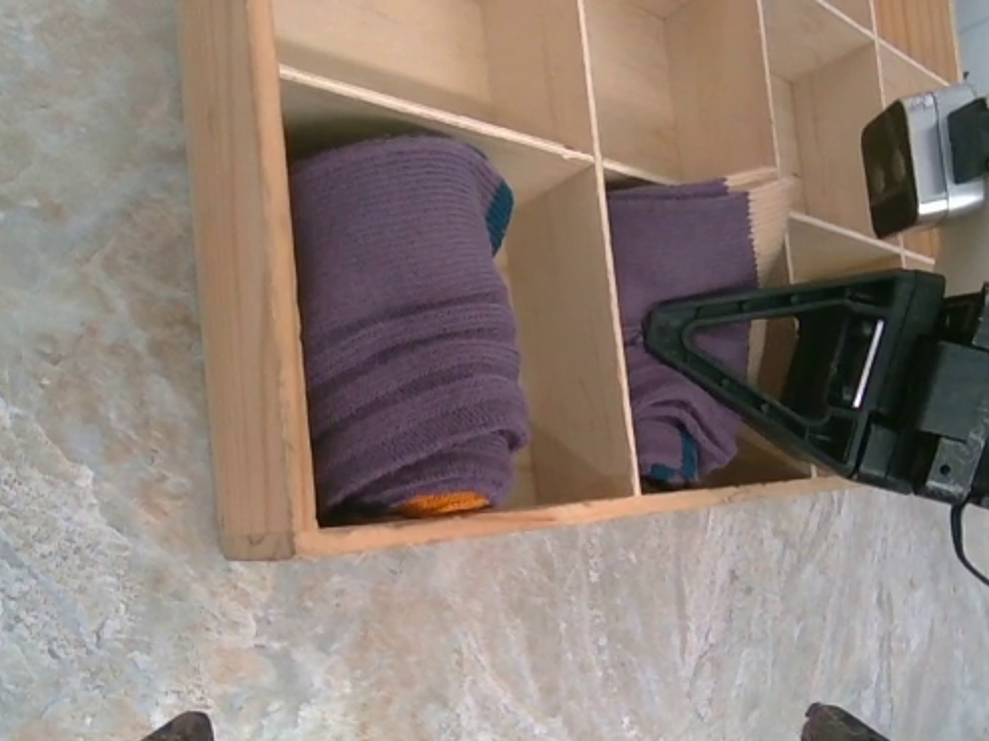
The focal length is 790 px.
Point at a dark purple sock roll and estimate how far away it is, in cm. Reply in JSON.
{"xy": [414, 398], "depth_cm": 18.9}
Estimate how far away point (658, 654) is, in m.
0.322
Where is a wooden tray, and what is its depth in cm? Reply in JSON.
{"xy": [584, 94], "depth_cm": 25.2}
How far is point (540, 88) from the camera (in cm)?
26.5
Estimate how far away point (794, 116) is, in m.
0.420
